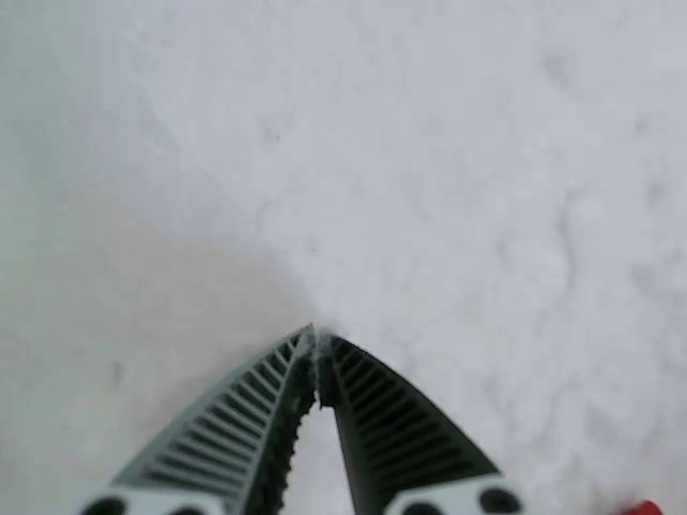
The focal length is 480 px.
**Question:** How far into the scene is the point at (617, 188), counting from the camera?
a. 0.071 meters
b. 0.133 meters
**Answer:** b.

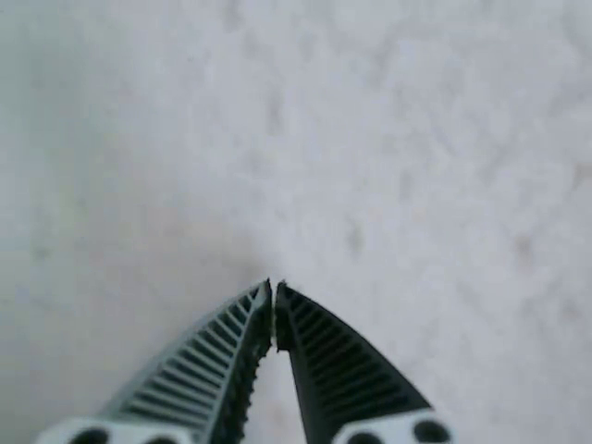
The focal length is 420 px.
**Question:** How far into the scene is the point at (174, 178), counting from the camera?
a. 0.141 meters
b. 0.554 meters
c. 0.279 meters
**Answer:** a.

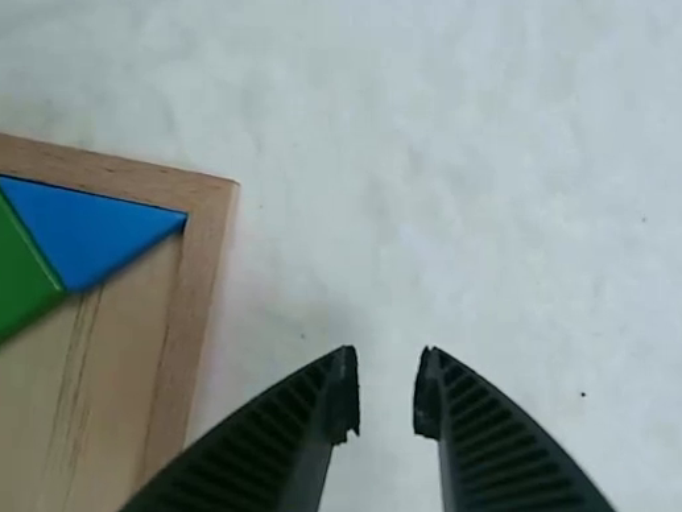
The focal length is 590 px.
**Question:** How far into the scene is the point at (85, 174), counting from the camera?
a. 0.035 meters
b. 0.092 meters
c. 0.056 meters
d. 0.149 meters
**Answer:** d.

